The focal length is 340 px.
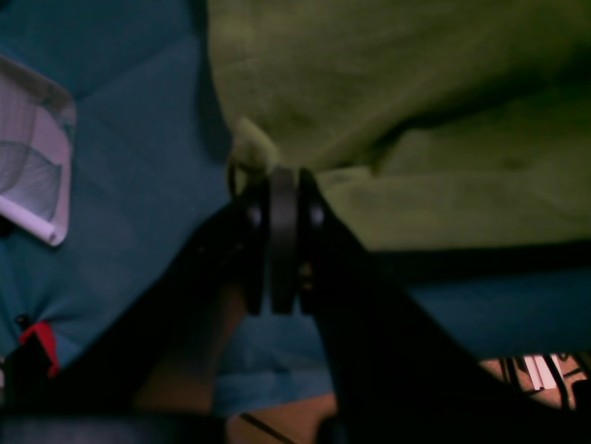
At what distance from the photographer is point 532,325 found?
12.7cm

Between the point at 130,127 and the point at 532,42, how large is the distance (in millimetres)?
183

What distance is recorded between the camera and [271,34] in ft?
0.448

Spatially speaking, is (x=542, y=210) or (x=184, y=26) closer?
(x=542, y=210)

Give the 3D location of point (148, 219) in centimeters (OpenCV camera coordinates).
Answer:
(-8.5, -0.1, 18.9)

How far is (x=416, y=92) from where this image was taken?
12.8 cm

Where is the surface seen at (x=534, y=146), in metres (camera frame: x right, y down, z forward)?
(0.084, -0.027, 0.121)

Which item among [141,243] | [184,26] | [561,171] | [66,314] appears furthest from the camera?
[66,314]

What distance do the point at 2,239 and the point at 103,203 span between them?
115 mm

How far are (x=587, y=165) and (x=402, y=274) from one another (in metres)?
0.071

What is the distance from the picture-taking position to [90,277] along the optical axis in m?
0.217

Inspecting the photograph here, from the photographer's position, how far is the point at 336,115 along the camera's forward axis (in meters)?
0.140

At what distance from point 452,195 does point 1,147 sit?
0.286 m

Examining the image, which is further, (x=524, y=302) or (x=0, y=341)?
(x=0, y=341)

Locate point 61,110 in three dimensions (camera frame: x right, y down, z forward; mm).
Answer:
(-143, -69, 199)

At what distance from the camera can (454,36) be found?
0.120 m

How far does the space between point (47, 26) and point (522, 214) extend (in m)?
0.265

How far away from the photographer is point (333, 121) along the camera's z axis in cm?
14.1

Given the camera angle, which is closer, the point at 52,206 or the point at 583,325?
the point at 583,325

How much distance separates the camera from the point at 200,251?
0.073 m

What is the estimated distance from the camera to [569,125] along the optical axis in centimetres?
11.8

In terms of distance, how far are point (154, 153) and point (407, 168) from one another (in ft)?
0.427

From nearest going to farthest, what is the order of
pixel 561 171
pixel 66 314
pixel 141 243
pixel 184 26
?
pixel 561 171, pixel 184 26, pixel 141 243, pixel 66 314
